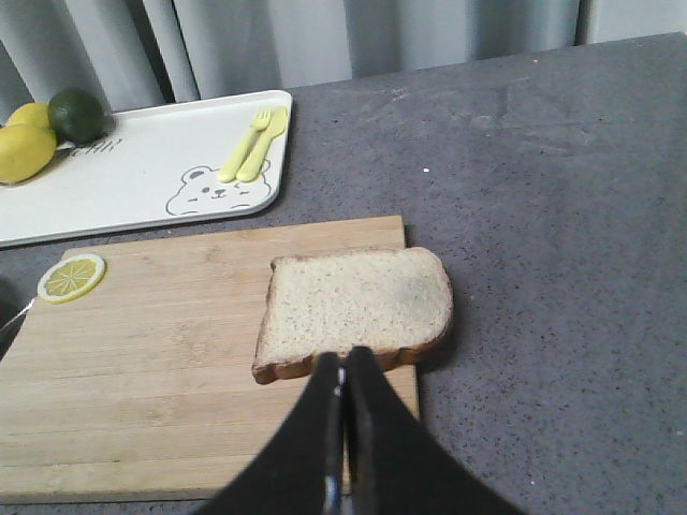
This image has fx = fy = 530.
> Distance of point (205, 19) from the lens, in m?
0.704 meters
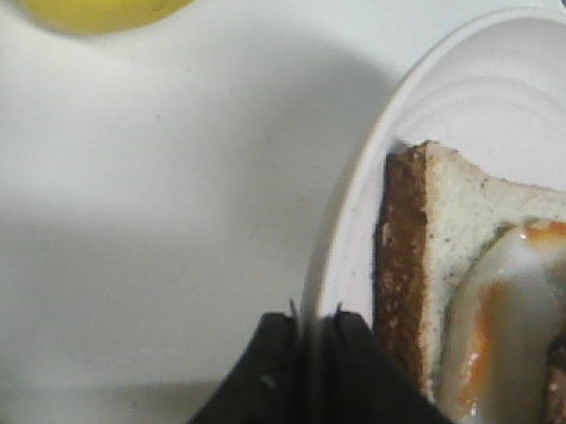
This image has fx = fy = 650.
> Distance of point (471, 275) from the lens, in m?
0.154 meters
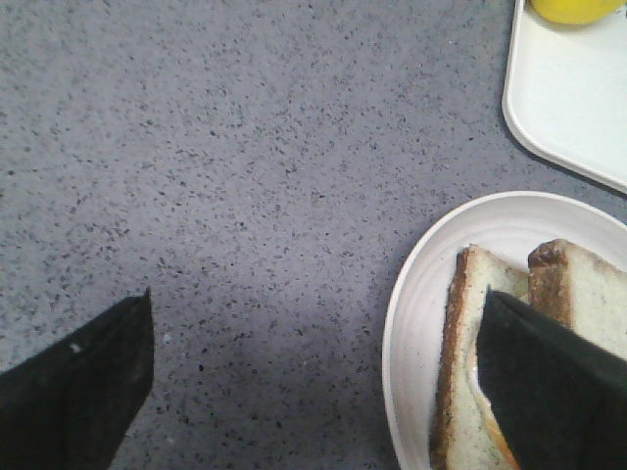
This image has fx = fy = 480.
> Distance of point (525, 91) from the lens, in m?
0.328 meters
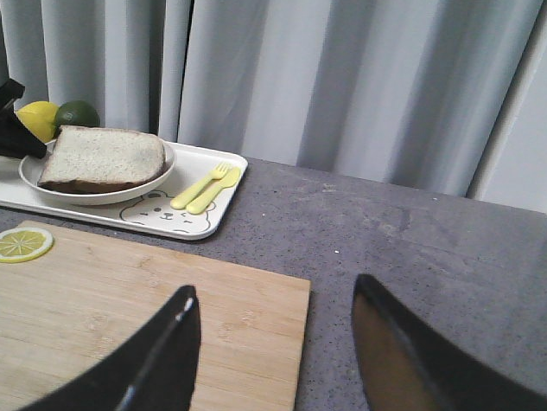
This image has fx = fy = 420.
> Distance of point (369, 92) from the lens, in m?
0.712 meters
